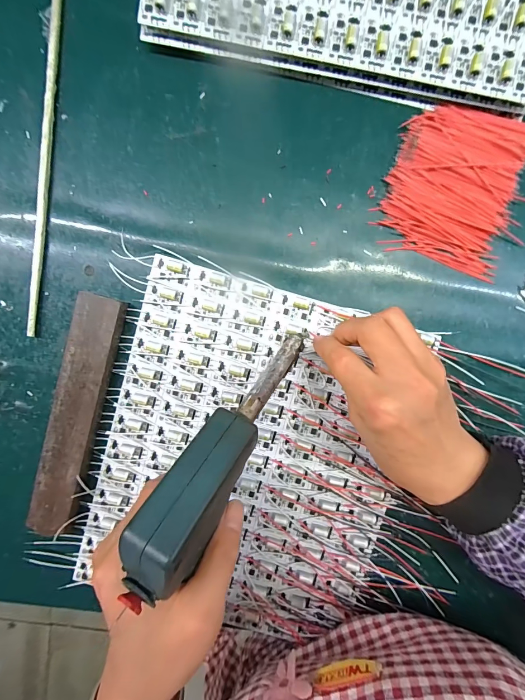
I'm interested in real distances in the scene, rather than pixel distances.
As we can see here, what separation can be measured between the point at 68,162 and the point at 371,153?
0.239m

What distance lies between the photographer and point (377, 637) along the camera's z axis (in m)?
0.243

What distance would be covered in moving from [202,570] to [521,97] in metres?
0.380

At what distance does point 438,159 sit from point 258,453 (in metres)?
0.270

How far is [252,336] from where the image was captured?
0.275 metres

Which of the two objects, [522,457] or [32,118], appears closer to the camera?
[522,457]

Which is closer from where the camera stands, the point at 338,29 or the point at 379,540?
the point at 338,29

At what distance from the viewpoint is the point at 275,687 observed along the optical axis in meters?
0.205

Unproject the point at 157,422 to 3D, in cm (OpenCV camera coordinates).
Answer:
(-8.8, 6.1, 28.3)

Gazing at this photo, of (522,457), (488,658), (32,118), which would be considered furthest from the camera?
(32,118)

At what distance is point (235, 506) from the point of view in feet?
0.692

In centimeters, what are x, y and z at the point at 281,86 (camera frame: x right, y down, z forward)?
(1.4, -20.1, 25.6)

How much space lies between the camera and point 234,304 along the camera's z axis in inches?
10.81

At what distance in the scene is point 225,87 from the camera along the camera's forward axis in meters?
0.259

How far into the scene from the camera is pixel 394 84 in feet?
0.824

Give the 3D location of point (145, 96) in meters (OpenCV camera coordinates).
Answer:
(-0.091, -0.197, 0.260)

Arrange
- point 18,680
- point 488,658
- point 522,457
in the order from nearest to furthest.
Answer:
1. point 488,658
2. point 522,457
3. point 18,680

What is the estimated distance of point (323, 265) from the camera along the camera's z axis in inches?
10.73

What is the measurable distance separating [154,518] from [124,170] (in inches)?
9.96

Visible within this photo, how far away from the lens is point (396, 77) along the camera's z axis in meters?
0.243

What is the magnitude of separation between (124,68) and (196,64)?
5.6 centimetres

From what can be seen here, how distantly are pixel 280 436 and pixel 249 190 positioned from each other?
0.202 metres

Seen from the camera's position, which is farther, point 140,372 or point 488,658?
point 140,372
